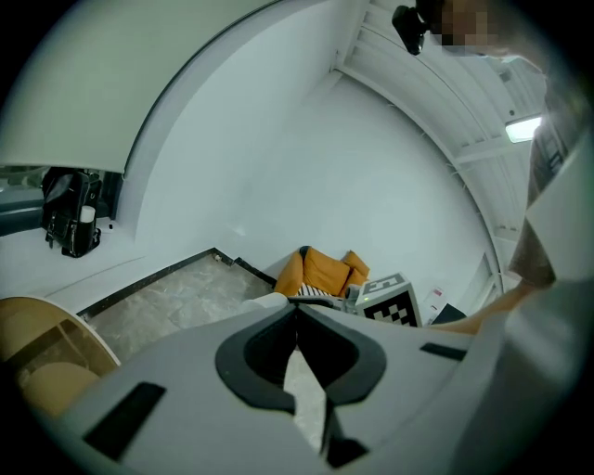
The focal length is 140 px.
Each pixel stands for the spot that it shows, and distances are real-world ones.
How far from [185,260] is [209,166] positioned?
31.40 inches

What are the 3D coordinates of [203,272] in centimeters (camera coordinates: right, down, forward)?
(-84.7, 32.5, 114.2)

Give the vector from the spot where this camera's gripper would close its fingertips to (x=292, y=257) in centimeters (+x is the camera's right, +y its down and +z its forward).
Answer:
(-3.8, 15.5, 131.1)

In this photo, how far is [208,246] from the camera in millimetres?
1285

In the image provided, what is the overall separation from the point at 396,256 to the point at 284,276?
142.7 centimetres

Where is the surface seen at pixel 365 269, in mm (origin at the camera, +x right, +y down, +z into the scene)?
(779, 365, 1462)

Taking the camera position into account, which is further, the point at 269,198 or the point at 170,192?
the point at 269,198

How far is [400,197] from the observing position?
55.62 inches

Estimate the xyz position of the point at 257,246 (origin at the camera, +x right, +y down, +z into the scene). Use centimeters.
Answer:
(-42.0, 10.2, 151.0)

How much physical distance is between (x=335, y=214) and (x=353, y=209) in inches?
8.17

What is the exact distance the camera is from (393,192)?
140.3 cm

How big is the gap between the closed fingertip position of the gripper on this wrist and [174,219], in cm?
93.0

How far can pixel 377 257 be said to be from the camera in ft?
5.080

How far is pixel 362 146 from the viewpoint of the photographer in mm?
1302

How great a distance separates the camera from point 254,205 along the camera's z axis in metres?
1.419

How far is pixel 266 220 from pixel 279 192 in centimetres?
32.0

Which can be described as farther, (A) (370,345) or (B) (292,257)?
(B) (292,257)

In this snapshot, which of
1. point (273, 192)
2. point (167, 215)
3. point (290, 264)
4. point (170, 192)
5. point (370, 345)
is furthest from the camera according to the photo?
point (273, 192)

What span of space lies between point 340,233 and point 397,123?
160.0 cm

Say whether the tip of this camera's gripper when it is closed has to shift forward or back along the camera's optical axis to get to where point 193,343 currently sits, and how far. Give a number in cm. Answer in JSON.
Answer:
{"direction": "back", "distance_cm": 6.2}

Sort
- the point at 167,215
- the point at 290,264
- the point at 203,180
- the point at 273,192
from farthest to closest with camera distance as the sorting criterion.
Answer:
the point at 273,192, the point at 290,264, the point at 203,180, the point at 167,215

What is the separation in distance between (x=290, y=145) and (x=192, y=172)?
1039 millimetres

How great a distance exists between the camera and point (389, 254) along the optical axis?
1.546 m

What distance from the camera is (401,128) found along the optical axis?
1.240 metres

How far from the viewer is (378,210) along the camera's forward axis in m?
1.441

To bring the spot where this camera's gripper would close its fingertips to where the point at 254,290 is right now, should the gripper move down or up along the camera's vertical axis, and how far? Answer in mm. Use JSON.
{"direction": "down", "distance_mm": 497}

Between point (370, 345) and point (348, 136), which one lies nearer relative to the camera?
point (370, 345)
